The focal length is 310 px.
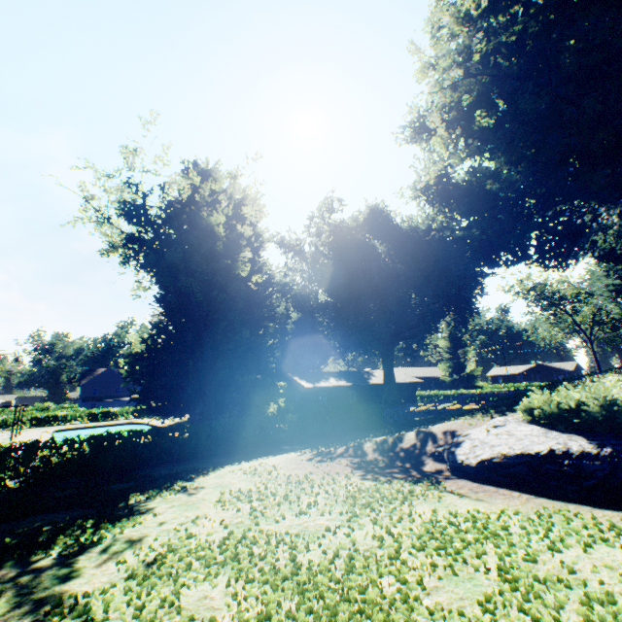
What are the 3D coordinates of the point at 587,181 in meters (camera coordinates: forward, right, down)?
(17.84, 15.86, -7.44)

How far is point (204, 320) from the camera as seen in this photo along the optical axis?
25.5 meters

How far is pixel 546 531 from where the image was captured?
5145mm

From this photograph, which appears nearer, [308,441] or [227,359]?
[308,441]

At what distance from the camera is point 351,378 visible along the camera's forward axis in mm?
47062

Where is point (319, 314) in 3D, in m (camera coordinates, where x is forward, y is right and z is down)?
(40.66, 1.08, 0.44)

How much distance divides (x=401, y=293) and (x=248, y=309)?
59.5ft

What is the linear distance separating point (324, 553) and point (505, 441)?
5.99 m

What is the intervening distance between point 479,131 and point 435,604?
30.6 meters

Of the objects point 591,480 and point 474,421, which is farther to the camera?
point 474,421

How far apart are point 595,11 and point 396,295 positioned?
27671 millimetres

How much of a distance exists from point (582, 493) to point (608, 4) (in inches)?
822

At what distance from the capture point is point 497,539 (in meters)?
4.83

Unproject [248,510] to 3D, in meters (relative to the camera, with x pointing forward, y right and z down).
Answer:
(6.78, -1.37, 4.35)

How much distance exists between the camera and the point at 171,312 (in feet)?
80.2

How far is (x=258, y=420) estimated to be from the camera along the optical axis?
63.8 feet

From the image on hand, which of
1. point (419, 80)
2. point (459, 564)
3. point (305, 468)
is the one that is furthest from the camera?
point (419, 80)

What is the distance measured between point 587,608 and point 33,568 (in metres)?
7.44

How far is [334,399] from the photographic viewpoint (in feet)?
143

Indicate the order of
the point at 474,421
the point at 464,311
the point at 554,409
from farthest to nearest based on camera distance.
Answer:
the point at 464,311 > the point at 474,421 > the point at 554,409

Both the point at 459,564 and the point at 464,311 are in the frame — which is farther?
the point at 464,311

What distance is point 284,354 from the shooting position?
64875 mm

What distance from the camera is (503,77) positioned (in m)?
17.8
